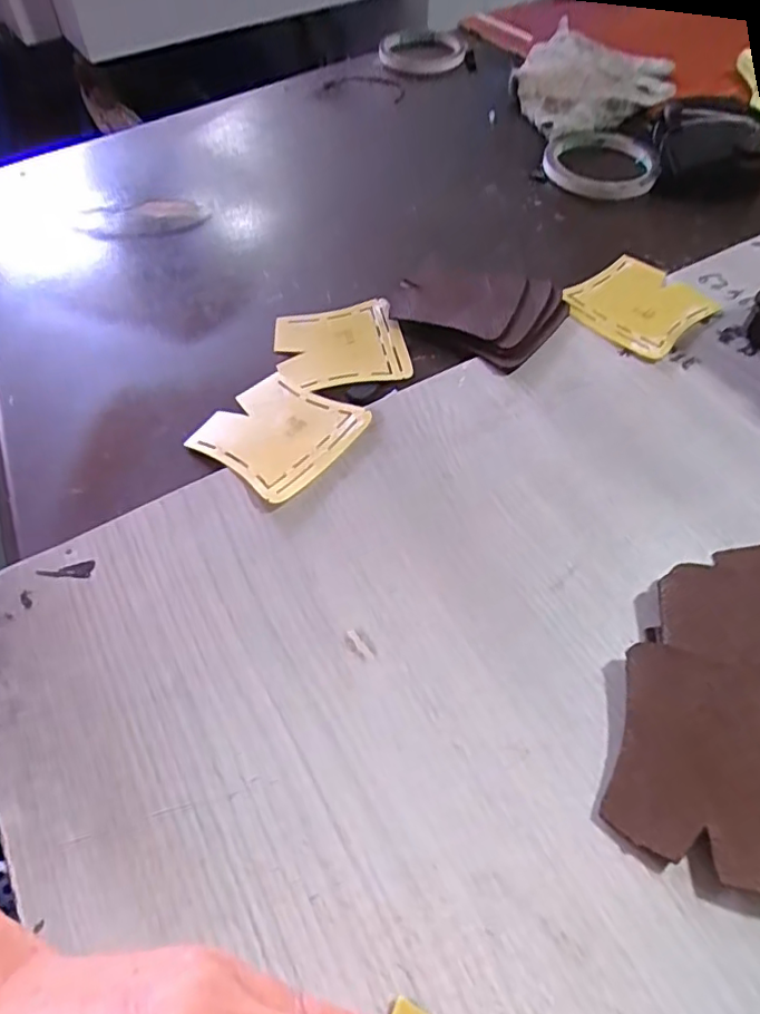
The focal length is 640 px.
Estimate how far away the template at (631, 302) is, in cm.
40.8
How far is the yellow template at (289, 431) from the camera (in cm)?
35.3
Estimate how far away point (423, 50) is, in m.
0.627
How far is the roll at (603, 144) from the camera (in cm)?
52.7
